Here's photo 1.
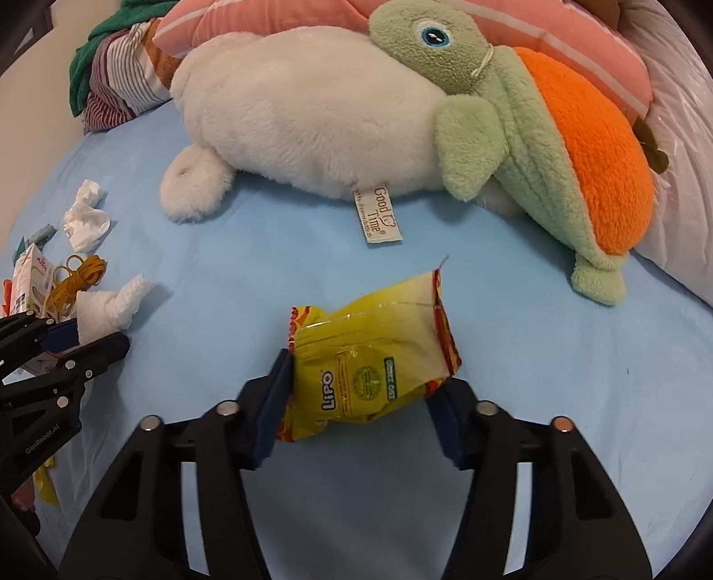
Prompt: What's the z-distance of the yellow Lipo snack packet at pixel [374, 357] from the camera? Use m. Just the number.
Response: 0.093

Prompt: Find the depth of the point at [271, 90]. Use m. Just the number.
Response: 0.116

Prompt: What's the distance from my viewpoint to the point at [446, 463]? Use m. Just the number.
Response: 0.100

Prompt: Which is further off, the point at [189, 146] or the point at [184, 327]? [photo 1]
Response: point at [189, 146]

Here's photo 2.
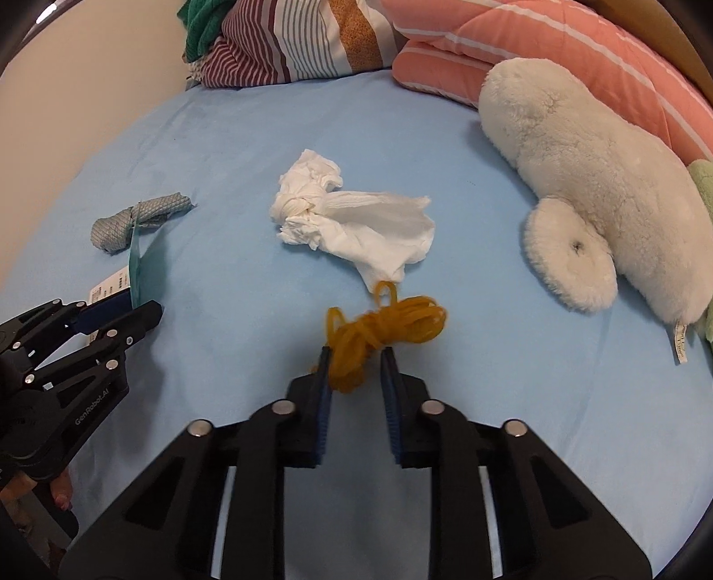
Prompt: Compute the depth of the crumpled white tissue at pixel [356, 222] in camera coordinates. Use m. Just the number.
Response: 0.140

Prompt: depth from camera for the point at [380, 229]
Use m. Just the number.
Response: 0.139

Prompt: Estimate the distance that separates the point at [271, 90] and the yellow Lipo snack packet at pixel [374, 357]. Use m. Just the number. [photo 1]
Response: 0.143

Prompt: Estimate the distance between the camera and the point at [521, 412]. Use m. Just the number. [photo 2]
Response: 0.110

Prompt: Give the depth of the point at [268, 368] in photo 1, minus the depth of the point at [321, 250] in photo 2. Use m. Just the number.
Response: -0.042

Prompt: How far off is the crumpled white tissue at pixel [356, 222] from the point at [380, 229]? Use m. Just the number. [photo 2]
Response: 0.013

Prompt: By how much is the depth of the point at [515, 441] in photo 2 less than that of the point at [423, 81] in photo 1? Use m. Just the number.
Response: 0.063

